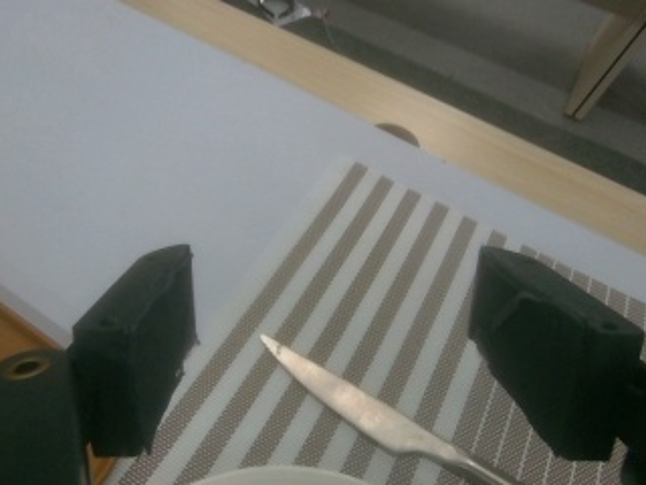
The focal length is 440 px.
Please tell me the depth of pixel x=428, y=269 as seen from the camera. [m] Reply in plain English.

The estimated depth of pixel x=428, y=269 from the camera is 0.299 metres.

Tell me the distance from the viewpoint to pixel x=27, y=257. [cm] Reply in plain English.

Seen from the camera, pixel x=27, y=257 lies at a depth of 25.9 centimetres.

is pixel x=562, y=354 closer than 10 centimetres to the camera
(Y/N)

Y

